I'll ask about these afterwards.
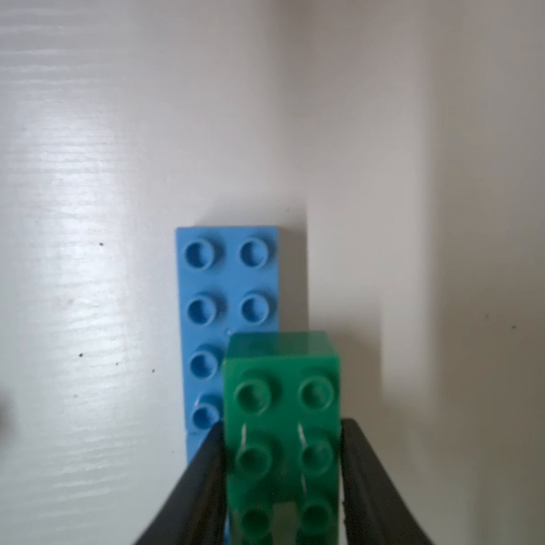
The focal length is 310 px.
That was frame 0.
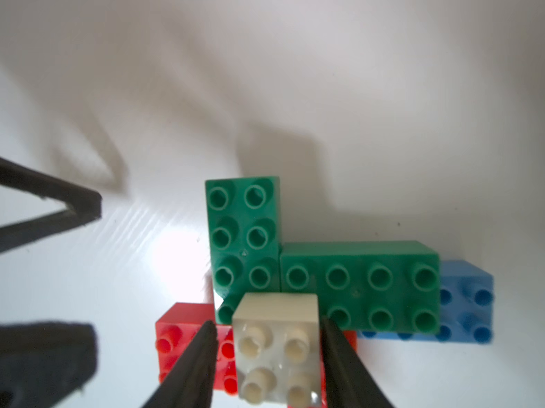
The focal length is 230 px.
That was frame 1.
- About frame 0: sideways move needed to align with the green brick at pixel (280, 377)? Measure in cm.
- right: 0.1 centimeters
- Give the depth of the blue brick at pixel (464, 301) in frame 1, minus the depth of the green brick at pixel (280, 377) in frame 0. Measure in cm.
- 2.7 centimeters
